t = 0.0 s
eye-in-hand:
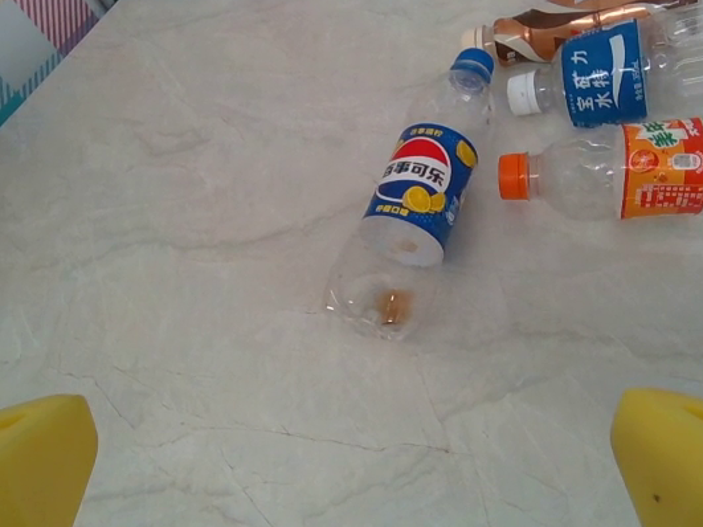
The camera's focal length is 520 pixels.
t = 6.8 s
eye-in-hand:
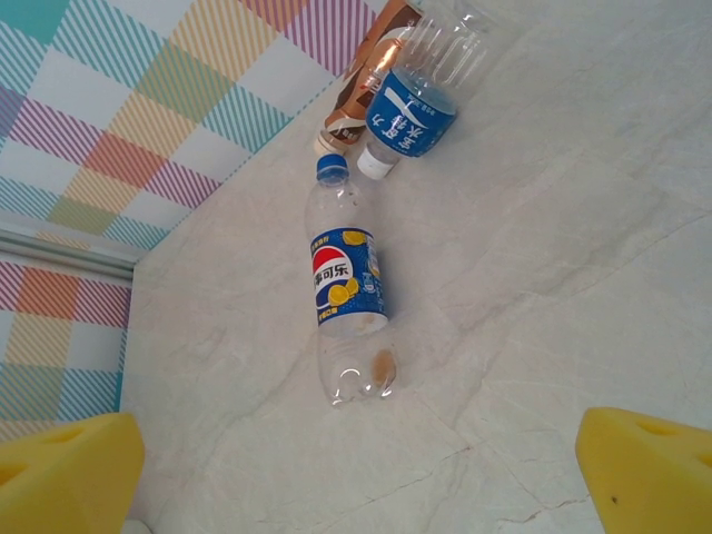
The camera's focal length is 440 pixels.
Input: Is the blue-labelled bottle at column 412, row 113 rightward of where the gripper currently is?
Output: Yes.
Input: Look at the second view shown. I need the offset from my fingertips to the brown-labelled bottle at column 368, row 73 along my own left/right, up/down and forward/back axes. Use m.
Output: 0.012 m to the right, 0.057 m up, 0.364 m forward.
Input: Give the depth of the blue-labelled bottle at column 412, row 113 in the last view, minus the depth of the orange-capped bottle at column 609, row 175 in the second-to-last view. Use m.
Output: 0.049 m.
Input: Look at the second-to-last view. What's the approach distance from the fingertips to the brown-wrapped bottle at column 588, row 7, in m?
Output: 0.335 m.
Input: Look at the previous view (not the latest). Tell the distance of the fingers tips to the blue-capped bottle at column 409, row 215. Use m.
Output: 0.223 m.
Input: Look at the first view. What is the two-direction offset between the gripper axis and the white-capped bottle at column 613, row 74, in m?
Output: 0.171 m to the right, 0.011 m up.
